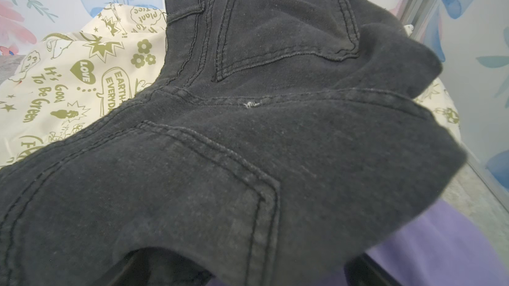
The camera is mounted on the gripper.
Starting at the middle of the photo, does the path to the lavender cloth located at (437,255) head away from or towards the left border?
Away from
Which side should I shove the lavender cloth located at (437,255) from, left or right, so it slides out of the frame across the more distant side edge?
Right
